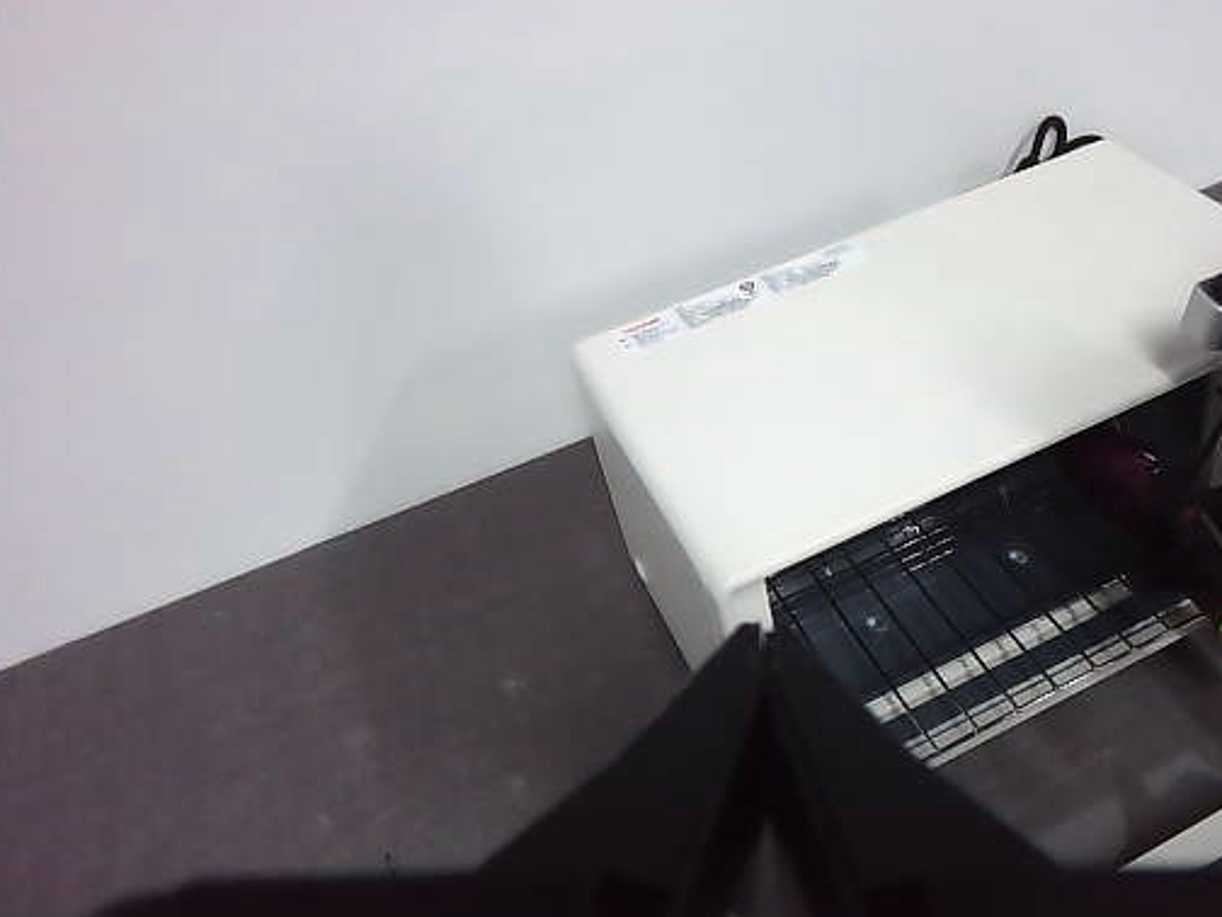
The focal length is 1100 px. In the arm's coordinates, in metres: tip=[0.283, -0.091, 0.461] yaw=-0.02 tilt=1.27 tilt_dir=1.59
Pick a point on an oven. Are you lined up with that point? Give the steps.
Oven: pixel (917, 365)
Spot straight below the gripper: below the image
Gap right in the image: about 0.046 m
Gap up in the image: about 0.377 m
Image right, in the arm's axes = (cos(yaw), sin(yaw)) = (cos(-0.02), sin(-0.02)) = (1.000, -0.020)
Image up, in the arm's axes = (-sin(yaw), cos(yaw)) = (0.020, 1.000)
Move = gap right * image right + gap up * image up = 0.046 * (1.000, -0.020) + 0.377 * (0.020, 1.000) = (0.054, 0.376) m
Goal = tip + move = (0.283, -0.091) + (0.054, 0.376) = (0.337, 0.285) m
Distance to move = sqrt(0.054^2 + 0.376^2) = 0.380 m
Lined up (within 0.02 m)? 0.380 >= 0.02, so no
